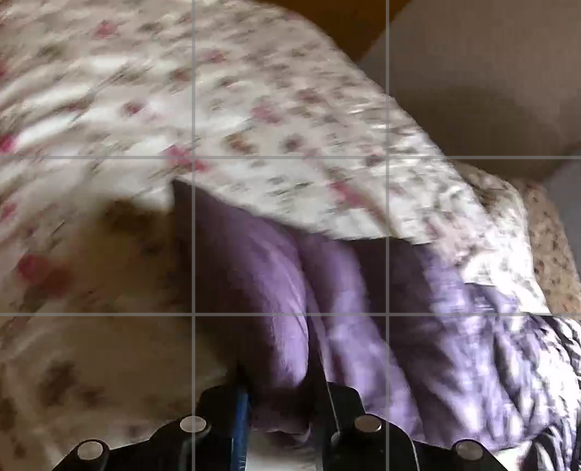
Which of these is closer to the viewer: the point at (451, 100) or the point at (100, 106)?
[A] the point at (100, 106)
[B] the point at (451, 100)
A

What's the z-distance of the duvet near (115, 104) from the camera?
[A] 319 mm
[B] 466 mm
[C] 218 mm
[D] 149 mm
C

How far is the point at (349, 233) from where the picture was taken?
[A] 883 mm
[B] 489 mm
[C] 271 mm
C

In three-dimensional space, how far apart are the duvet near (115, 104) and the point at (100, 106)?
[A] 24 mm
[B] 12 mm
B

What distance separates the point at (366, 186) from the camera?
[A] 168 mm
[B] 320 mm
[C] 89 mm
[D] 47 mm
B

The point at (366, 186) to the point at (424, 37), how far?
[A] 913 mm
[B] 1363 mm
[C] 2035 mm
B

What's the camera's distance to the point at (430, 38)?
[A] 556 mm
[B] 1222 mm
B

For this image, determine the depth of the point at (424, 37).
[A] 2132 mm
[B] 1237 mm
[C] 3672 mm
B

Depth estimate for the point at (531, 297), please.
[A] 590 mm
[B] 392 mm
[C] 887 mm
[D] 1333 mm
B

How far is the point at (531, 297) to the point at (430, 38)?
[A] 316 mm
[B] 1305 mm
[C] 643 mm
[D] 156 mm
B

